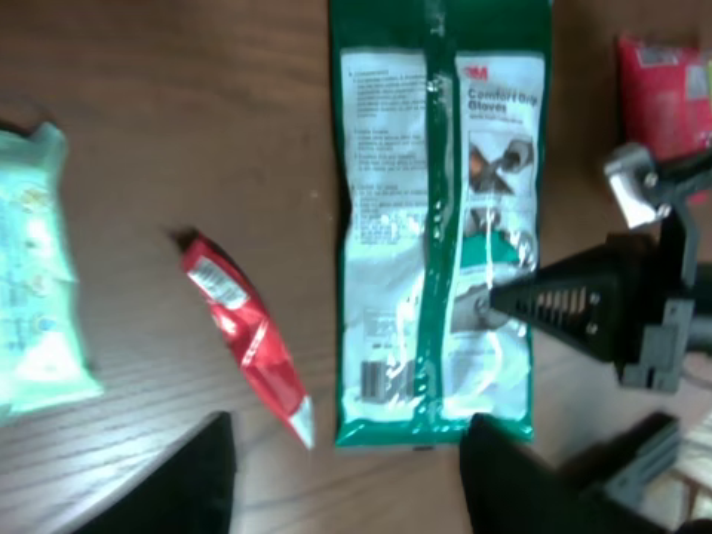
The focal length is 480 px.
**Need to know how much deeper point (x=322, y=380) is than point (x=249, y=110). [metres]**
about 0.055 metres

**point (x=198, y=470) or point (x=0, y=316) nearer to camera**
point (x=198, y=470)

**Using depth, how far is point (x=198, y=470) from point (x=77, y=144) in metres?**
about 0.206 metres

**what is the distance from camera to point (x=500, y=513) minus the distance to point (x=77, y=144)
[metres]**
about -0.158 metres

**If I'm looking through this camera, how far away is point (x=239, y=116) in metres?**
about 0.264 metres

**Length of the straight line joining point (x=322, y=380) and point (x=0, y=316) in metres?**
about 0.186 metres

